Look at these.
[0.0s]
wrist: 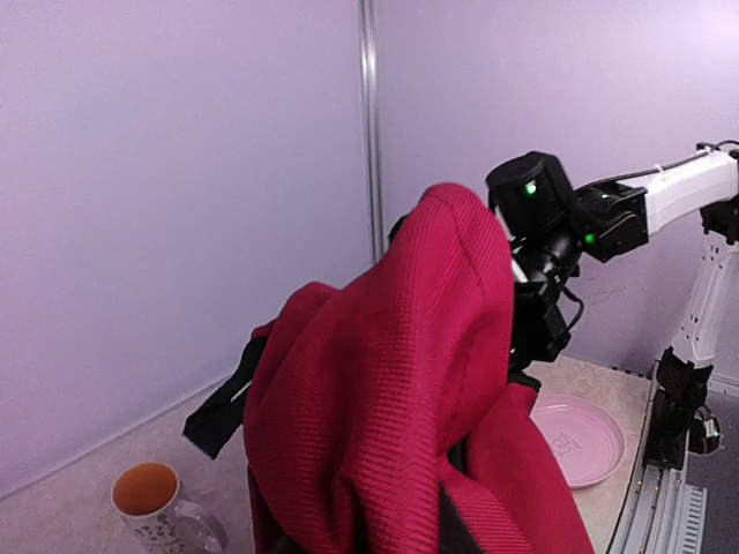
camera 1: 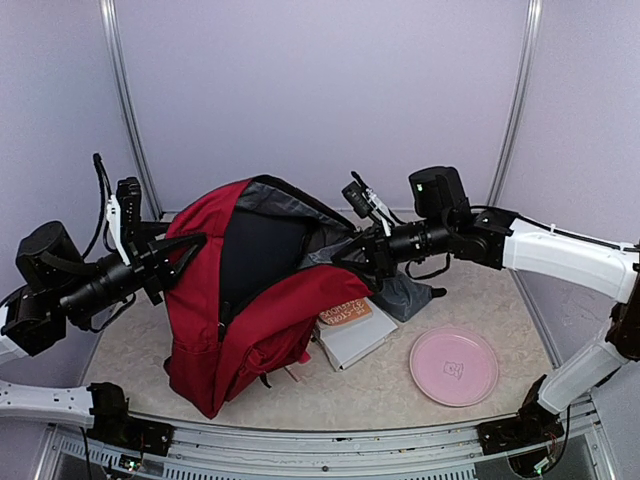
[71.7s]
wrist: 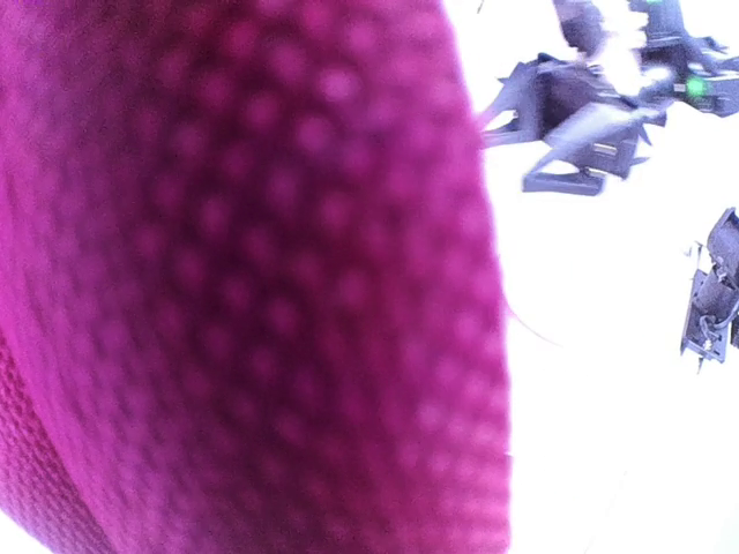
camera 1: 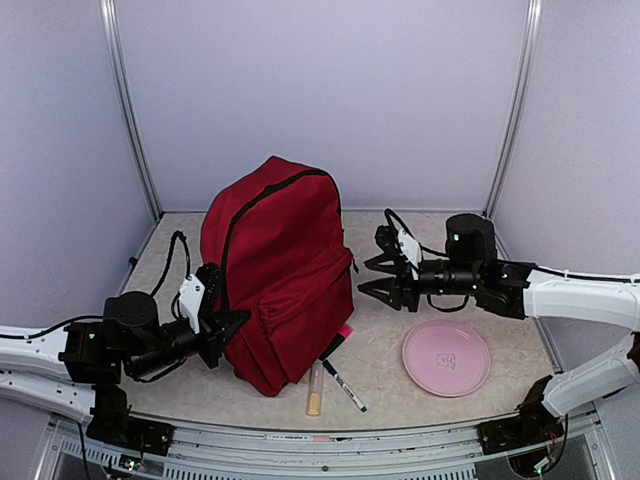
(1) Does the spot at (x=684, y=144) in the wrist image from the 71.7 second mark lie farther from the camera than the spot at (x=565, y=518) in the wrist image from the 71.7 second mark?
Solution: yes
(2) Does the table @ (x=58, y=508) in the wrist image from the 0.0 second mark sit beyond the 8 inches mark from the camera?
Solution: yes
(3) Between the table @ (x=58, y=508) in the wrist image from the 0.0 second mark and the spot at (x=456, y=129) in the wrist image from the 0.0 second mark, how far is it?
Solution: 41.0 inches
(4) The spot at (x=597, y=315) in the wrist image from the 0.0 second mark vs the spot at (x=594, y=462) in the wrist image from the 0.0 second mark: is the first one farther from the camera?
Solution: yes
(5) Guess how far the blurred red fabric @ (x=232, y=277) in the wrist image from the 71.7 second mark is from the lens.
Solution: 2.1 inches
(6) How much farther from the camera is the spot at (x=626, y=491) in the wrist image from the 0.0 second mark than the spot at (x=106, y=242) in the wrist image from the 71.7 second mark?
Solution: 15.3 inches
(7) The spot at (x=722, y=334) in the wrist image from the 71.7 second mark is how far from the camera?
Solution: 15.4 inches
